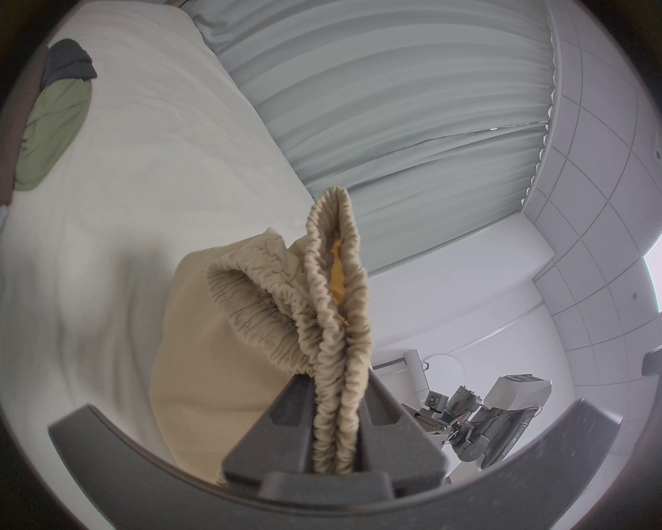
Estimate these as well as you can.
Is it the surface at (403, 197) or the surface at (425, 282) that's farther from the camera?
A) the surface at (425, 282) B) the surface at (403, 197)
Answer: A
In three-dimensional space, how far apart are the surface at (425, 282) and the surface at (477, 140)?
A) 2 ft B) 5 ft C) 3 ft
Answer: B
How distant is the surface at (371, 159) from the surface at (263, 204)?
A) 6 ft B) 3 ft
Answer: B
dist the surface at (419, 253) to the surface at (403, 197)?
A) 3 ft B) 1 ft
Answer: A
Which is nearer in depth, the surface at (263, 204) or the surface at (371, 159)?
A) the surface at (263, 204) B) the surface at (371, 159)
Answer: A
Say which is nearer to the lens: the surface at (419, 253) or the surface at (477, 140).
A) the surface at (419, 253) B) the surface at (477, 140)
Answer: B
